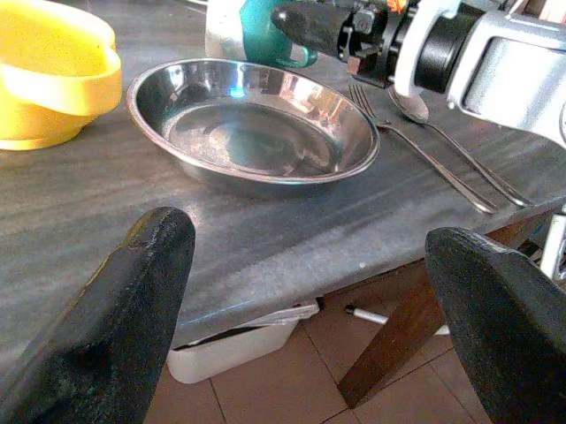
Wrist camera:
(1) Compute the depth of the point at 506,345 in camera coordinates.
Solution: about 67 mm
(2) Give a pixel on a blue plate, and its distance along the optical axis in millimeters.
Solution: I can't find the blue plate in this picture.
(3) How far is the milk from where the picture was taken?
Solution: I don't see any milk in this image.
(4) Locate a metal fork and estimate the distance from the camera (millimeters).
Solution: 416,146, 299 mm
